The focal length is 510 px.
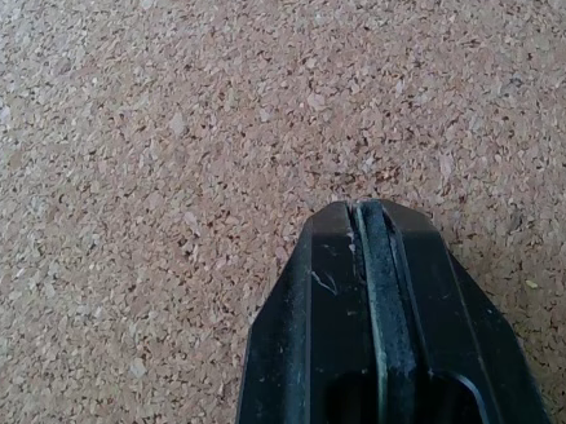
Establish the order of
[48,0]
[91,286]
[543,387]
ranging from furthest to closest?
[48,0] > [91,286] > [543,387]

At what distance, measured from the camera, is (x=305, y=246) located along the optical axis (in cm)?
8.4

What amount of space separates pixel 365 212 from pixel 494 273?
30 mm

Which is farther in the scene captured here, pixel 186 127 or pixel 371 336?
pixel 186 127

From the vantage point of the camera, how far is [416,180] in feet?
0.350

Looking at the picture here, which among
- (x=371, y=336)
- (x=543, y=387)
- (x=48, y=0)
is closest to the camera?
(x=371, y=336)

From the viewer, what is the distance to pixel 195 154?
0.383 feet

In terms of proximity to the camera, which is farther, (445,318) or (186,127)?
(186,127)

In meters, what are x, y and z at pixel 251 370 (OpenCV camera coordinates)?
(-0.004, 0.020, 0.065)

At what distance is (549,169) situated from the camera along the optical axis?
102 millimetres

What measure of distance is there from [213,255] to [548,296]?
0.067m

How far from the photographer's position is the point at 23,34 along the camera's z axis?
0.449 ft

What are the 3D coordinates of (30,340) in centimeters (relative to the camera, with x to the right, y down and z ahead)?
(-5.2, 2.7, 11.0)

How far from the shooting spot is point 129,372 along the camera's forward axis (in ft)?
0.342

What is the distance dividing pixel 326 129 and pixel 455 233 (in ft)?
0.118

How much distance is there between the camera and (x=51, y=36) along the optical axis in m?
0.135

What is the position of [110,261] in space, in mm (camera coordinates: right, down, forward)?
(-37, 11, 112)

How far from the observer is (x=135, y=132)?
0.398 ft

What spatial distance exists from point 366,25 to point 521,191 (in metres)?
0.054

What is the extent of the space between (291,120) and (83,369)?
0.222ft

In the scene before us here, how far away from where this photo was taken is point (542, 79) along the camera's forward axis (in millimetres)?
109

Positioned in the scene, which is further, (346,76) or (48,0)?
(48,0)

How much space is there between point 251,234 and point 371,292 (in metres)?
0.044
